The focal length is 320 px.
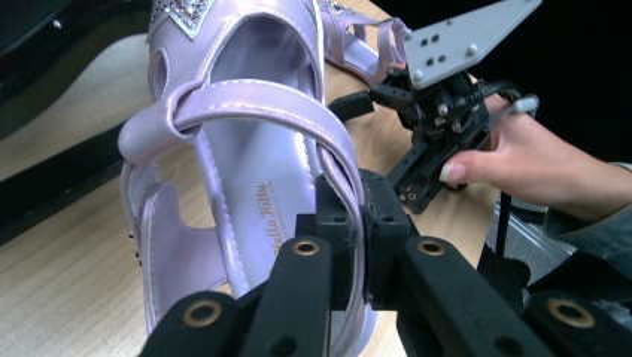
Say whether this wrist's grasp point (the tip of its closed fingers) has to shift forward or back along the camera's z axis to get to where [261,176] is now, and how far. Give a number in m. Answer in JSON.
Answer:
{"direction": "forward", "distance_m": 0.020}

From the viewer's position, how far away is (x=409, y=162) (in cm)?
24.5

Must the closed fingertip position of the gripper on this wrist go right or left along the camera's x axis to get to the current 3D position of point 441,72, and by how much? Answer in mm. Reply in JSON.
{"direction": "right", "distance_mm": 67}

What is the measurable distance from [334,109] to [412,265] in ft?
0.845

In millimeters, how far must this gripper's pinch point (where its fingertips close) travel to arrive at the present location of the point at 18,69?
130

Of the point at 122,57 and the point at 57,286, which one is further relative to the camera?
the point at 122,57

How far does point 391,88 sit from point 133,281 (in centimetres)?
24.2

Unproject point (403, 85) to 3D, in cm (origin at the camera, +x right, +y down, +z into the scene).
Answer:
(7.7, -8.3, 28.6)

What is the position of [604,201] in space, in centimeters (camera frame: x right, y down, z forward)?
(21.2, 1.7, 23.6)

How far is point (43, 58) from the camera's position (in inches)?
4.98

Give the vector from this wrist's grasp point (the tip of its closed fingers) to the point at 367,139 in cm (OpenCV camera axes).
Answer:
(4.2, -4.7, 21.2)

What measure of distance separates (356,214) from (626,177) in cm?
26.2

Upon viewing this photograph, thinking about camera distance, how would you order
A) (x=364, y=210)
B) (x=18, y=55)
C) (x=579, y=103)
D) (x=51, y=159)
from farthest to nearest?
(x=579, y=103)
(x=51, y=159)
(x=18, y=55)
(x=364, y=210)

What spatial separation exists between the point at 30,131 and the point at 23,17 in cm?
12.7

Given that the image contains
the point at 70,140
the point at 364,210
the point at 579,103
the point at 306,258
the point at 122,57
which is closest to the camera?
the point at 306,258

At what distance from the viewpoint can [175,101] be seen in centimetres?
7.5

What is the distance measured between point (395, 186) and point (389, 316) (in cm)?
9.6

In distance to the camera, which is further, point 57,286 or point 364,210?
point 57,286

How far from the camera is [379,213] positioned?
0.084 metres

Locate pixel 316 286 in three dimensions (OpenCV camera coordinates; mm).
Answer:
(0, 20, 61)

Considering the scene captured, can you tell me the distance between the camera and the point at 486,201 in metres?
0.336

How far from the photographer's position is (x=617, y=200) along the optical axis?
234mm

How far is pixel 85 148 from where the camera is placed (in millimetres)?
212

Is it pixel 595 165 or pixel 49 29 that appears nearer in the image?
pixel 49 29

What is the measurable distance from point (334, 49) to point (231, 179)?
269mm

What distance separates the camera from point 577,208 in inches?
9.65

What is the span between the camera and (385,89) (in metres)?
0.284
